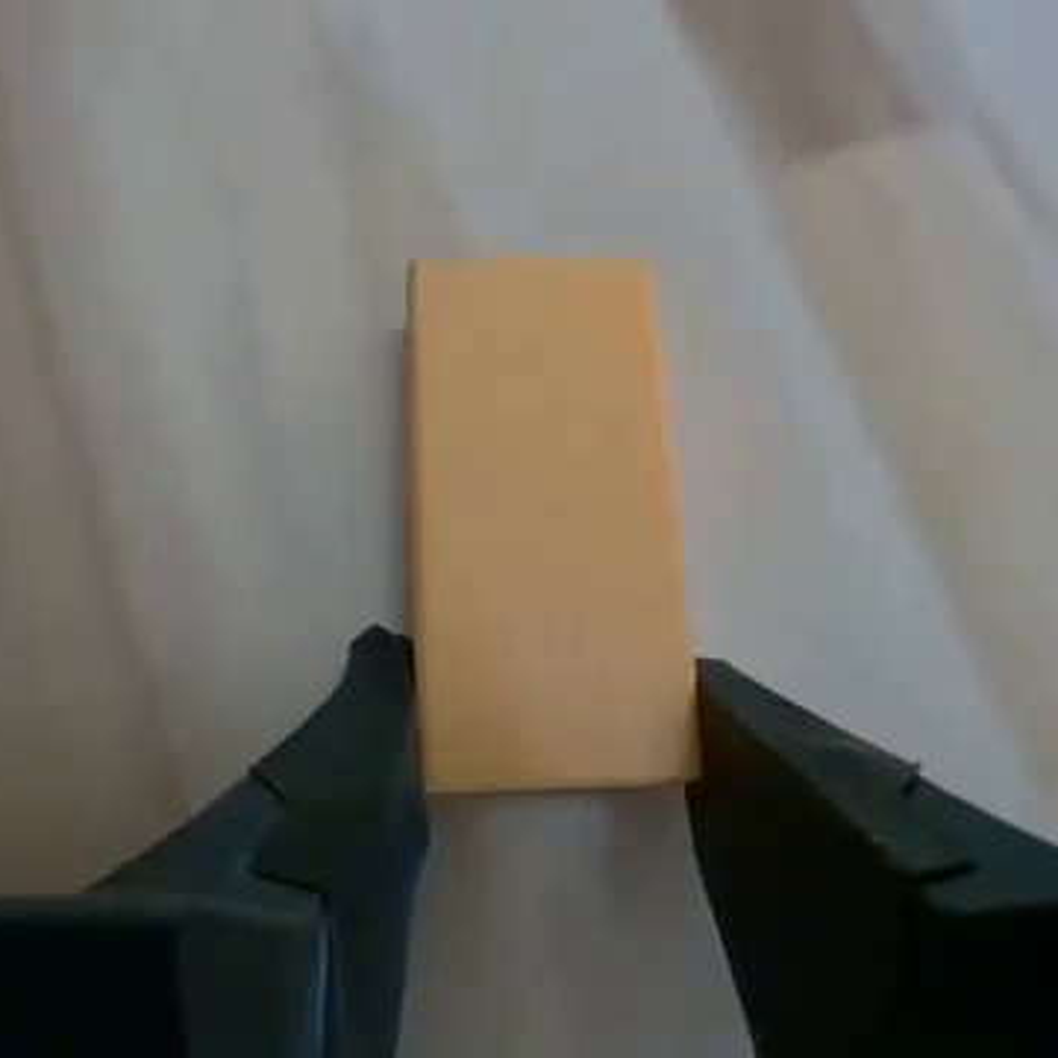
The tan rectangular block is how far from the camera?
A. 3.8 in
B. 7.5 in
C. 14.6 in

A

What's the minimum gripper opening that fits around the tan rectangular block?
A. 1.8 in
B. 2.9 in
C. 4.7 in
D. 1.1 in

D

